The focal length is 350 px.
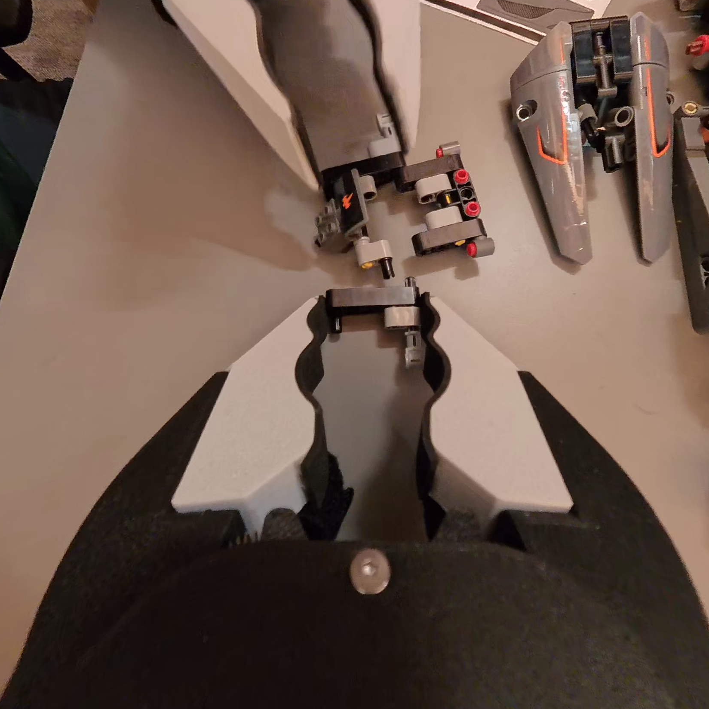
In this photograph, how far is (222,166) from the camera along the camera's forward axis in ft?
0.573

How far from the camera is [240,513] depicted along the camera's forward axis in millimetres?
64

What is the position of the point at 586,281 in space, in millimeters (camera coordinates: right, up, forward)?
(103, 33, 145)

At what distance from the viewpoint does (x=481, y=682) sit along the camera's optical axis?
0.138 feet

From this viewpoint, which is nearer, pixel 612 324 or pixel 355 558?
pixel 355 558

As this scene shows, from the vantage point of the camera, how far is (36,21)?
119.0cm

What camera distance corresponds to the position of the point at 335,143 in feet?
0.554

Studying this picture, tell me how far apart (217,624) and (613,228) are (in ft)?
0.626

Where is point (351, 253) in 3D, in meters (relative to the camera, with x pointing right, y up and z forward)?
(-0.001, 0.049, 0.160)

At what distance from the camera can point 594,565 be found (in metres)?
0.054

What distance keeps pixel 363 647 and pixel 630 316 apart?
16.0 centimetres

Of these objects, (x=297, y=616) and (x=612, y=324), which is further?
(x=612, y=324)

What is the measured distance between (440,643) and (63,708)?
43mm

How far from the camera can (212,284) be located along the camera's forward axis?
6.55 inches

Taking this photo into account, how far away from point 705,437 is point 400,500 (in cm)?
12.4

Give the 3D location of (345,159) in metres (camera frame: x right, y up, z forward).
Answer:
(-0.004, 0.099, 0.167)

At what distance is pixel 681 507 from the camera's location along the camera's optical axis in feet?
0.426

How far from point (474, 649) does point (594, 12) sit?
0.269 m

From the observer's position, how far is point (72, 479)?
161 mm

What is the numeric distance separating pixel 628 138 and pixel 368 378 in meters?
0.159

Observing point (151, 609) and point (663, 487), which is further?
point (663, 487)
